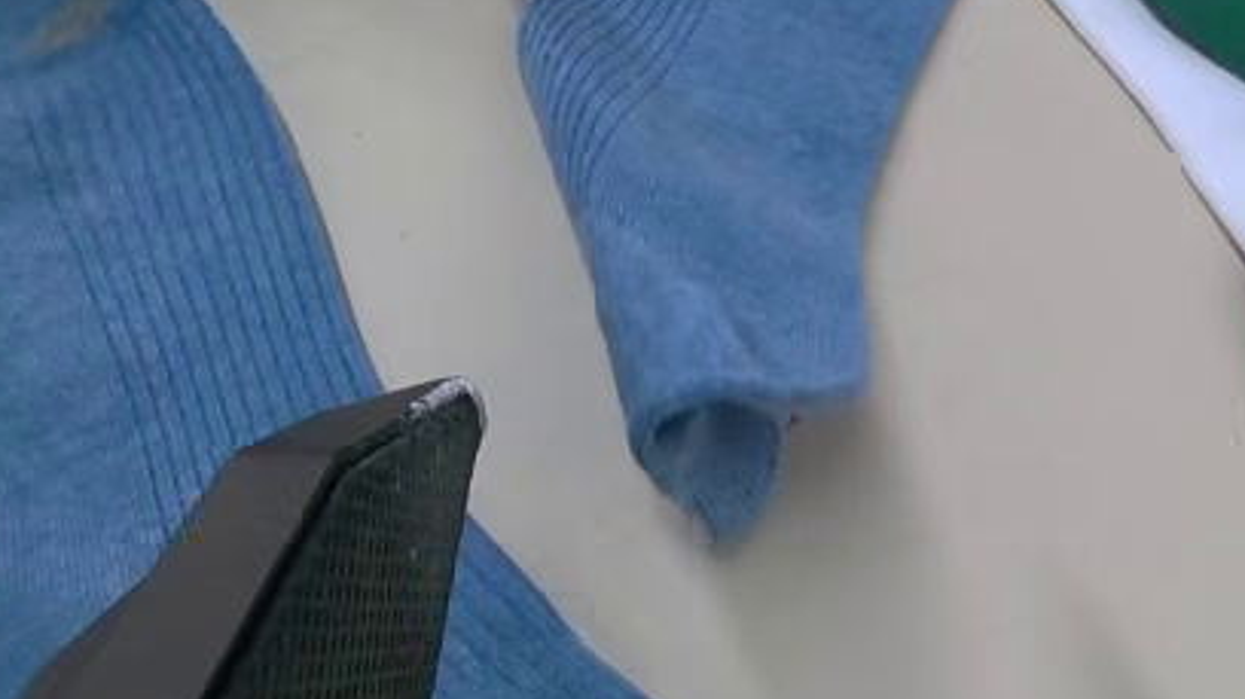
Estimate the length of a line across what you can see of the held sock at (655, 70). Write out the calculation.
Actual size ~ 7.3 cm
Edge pixels: (520, 36), (896, 131)
Size in pixels = sqrt((896 - 520)**2 + (131 - 36)**2) = 388 px
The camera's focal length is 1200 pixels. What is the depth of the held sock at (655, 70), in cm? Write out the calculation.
Distance = focal length * actual size / size in pixels = 1200 * 7.3 / 388 = 22.6 cm
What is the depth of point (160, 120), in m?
0.202
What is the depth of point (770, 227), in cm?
20.8
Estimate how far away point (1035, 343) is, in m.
0.212
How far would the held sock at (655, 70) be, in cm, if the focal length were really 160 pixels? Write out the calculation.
Distance = focal length * actual size / size in pixels = 160 * 7.3 / 388 = 3.0 cm
